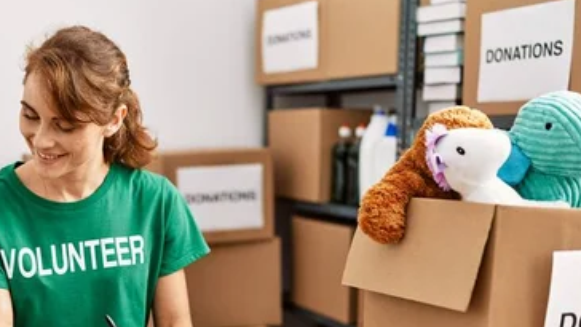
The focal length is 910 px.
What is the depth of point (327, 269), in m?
3.314
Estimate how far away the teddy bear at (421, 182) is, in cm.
130.3
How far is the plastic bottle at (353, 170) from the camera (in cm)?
318.0
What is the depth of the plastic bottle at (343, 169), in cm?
323.4
